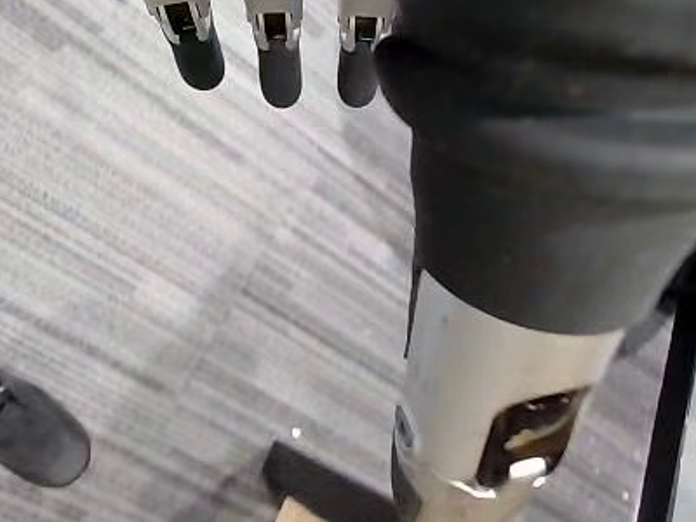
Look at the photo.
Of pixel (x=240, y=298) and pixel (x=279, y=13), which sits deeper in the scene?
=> pixel (x=240, y=298)
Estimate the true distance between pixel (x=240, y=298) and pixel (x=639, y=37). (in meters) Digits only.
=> 0.596
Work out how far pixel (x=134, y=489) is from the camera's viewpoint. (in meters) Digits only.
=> 0.549
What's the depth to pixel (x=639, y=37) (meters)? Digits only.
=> 0.052
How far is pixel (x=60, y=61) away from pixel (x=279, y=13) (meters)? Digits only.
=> 0.530
